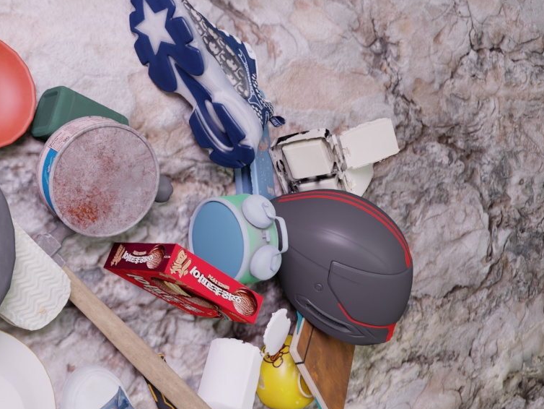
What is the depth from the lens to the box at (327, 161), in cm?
101.4
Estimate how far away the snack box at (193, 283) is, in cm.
83.0
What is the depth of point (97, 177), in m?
0.72
